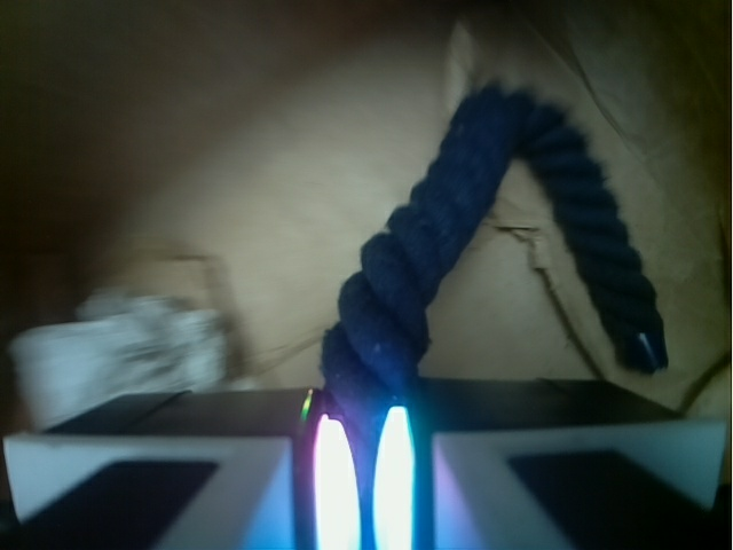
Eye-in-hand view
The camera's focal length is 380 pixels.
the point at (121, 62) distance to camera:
4.0in.
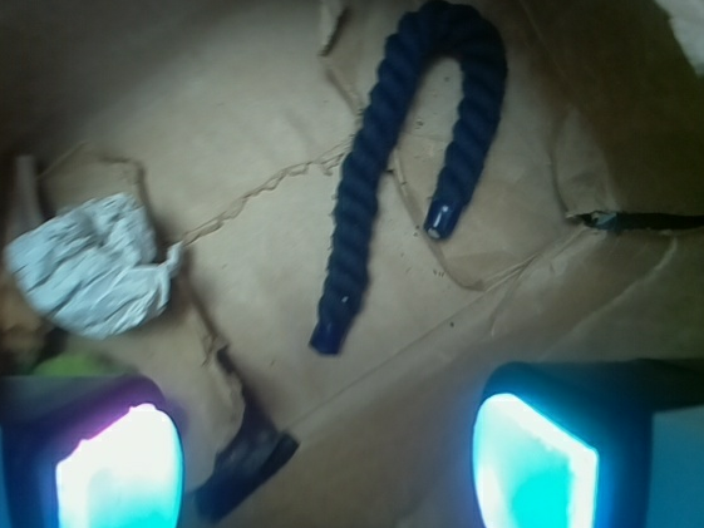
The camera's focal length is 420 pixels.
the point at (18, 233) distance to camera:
6.1in.
